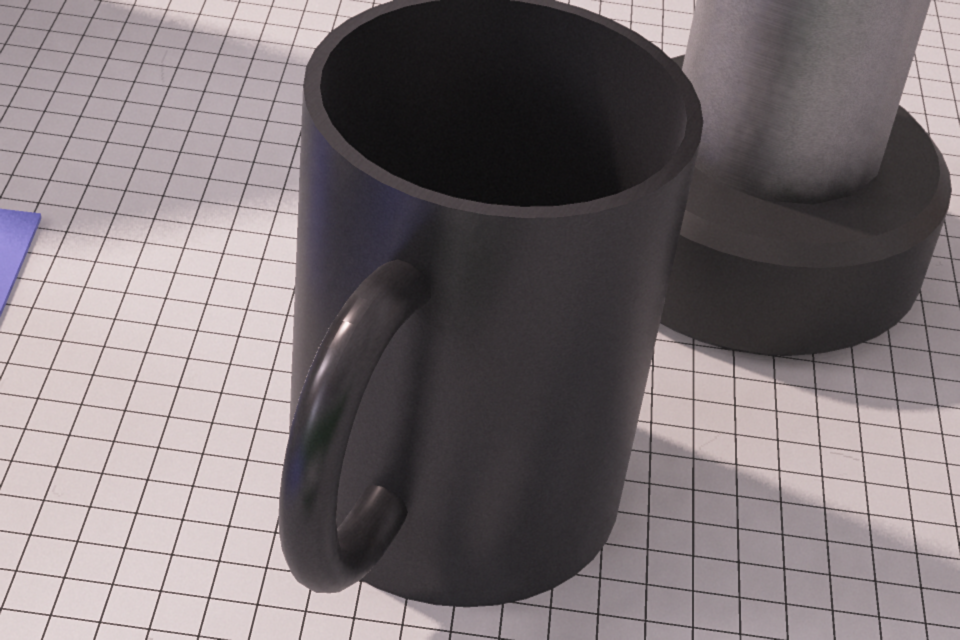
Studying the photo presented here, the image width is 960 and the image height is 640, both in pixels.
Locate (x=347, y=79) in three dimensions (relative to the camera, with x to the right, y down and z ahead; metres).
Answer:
(-0.025, -0.046, 0.333)

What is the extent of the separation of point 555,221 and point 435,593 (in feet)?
0.316

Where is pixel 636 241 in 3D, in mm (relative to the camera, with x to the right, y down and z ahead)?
(27, -14, 303)

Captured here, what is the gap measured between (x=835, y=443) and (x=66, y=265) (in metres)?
0.187

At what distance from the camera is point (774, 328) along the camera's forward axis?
1.348 ft

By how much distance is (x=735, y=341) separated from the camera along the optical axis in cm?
41.5

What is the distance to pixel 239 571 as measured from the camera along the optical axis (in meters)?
0.355

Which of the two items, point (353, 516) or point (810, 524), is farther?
point (810, 524)

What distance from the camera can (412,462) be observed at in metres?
0.328

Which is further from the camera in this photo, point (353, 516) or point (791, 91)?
point (791, 91)

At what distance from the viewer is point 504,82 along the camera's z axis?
0.353 m

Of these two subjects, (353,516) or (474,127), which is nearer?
(353,516)

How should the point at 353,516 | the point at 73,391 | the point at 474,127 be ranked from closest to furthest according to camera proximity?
the point at 353,516
the point at 474,127
the point at 73,391

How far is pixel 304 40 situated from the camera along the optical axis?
0.507 meters

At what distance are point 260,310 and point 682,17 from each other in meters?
0.191

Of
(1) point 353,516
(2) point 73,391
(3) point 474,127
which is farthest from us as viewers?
(2) point 73,391

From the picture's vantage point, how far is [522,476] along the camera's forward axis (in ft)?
1.084

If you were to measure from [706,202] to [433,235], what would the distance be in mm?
130

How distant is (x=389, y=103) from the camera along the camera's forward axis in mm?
348

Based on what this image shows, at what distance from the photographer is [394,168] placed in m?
0.360

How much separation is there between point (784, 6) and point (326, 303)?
0.422ft

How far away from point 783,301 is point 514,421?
109 mm

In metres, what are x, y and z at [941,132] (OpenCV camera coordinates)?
(0.133, -0.054, 0.504)
